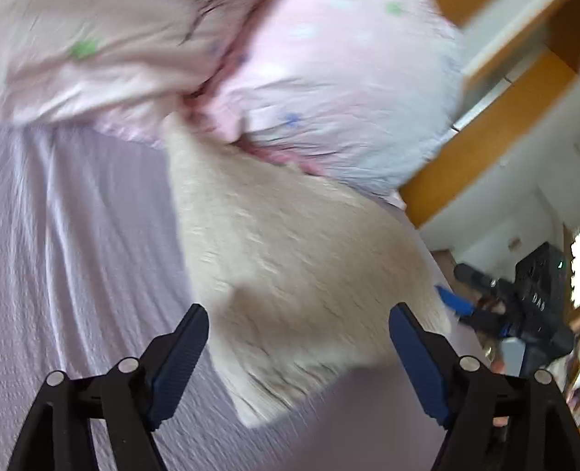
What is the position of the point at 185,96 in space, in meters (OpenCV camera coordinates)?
(-0.105, -0.138, 0.244)

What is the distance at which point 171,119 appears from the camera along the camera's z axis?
0.233m

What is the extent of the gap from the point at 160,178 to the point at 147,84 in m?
0.081

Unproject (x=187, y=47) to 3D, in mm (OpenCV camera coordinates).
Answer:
(-91, -163, 196)

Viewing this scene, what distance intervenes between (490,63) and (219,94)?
2.616 ft

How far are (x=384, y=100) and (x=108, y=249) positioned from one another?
13.19 inches

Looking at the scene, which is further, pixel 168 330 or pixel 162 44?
pixel 162 44

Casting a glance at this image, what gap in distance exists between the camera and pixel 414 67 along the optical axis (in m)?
0.298

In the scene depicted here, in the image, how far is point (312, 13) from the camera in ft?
0.746

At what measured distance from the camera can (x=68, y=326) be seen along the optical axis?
10.9 cm

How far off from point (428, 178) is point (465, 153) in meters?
0.296

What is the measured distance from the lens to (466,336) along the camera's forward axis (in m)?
0.418

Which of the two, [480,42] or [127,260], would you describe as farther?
[480,42]

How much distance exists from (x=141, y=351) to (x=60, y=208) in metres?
0.104

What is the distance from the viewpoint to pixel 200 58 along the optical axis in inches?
8.54

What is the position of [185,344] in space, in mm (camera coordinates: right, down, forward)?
(-36, 37, 87)

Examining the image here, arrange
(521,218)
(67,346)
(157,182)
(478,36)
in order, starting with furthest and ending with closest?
(521,218), (478,36), (157,182), (67,346)

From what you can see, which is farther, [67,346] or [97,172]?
[97,172]

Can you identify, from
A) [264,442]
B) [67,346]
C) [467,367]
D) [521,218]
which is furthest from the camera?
[521,218]

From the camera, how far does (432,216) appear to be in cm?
166.4

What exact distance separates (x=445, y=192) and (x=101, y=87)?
1.785m

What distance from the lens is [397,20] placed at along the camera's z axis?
0.816ft

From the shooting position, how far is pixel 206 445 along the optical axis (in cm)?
11.8
